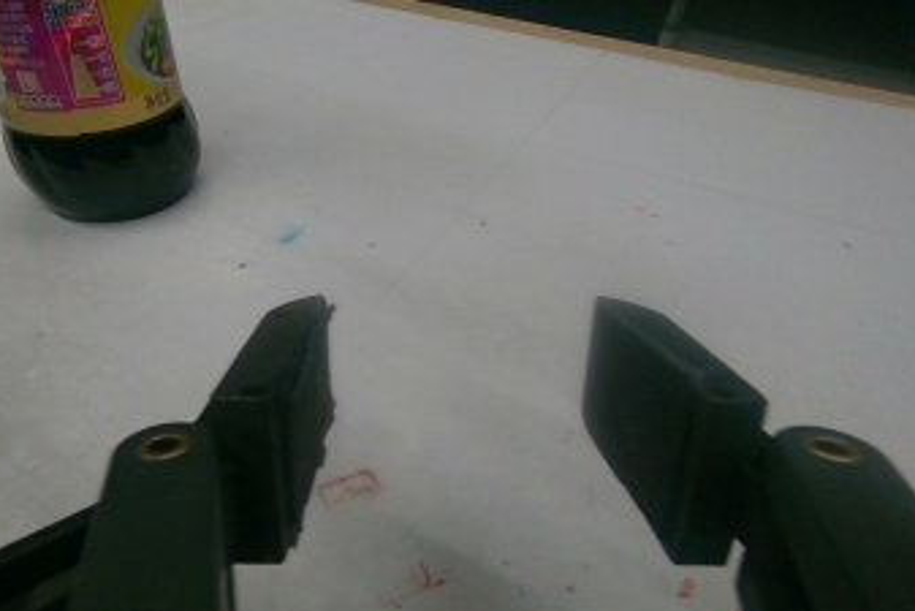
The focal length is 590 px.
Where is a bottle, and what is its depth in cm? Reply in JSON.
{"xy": [88, 104], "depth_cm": 18.4}
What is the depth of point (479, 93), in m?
0.32
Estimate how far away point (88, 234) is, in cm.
21.0
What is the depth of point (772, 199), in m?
0.25
